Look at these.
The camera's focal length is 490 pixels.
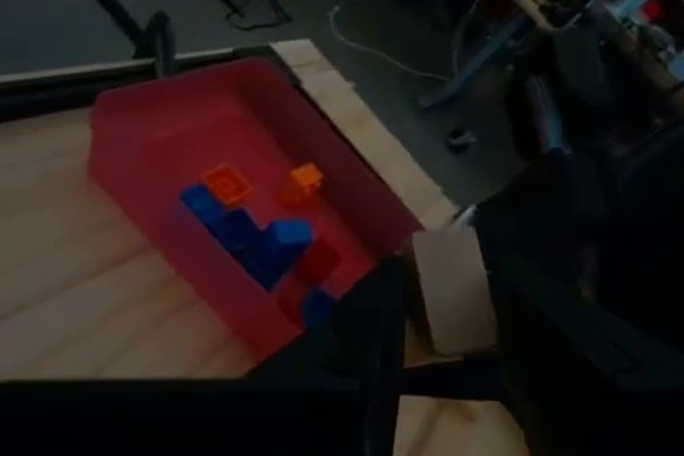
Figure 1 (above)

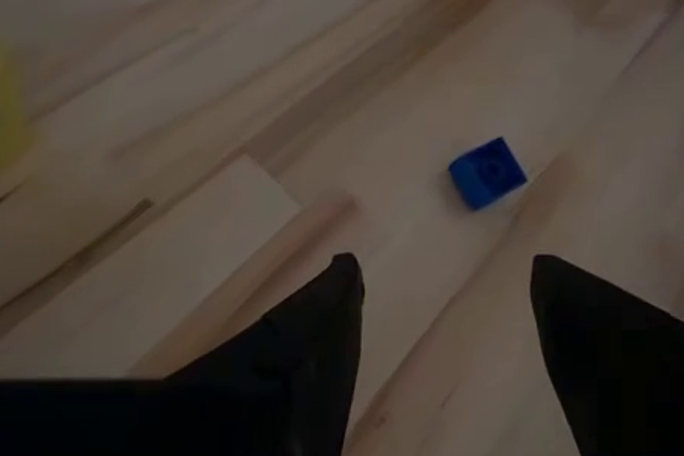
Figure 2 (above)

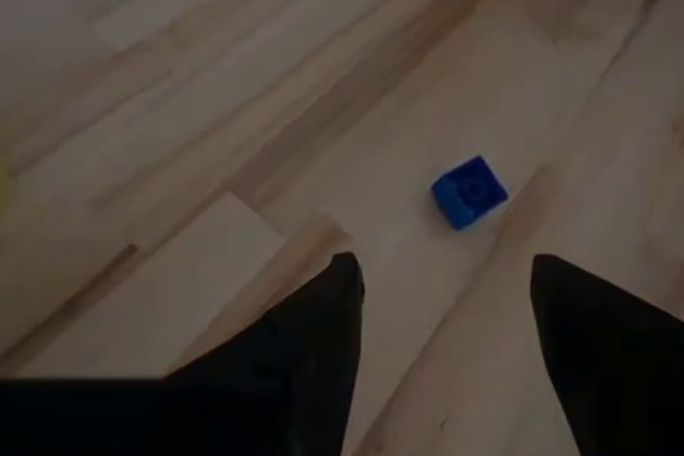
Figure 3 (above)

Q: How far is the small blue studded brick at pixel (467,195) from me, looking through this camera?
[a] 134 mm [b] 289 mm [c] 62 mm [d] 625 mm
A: [b] 289 mm
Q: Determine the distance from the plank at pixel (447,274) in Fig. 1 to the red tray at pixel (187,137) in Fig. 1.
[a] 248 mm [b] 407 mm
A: [b] 407 mm
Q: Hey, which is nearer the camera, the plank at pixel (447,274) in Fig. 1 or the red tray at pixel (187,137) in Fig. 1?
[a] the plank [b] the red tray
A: [a] the plank
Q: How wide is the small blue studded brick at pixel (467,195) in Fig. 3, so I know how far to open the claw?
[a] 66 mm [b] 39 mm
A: [b] 39 mm
